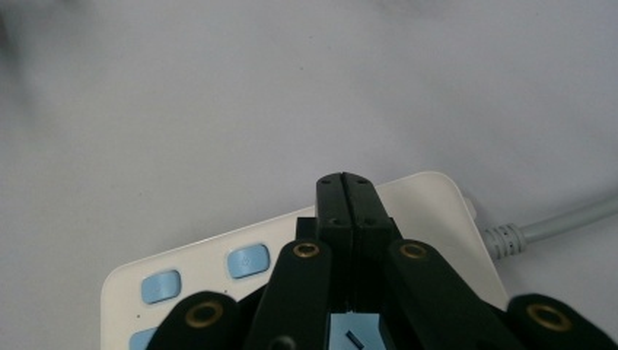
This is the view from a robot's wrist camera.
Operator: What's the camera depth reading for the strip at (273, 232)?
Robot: 13.7 cm
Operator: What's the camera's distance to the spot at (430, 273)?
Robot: 6.1 cm
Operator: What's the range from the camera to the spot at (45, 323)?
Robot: 18.1 cm
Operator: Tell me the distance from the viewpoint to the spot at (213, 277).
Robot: 13.6 cm
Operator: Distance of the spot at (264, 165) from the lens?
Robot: 18.1 cm
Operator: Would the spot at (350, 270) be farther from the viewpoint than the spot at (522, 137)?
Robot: no
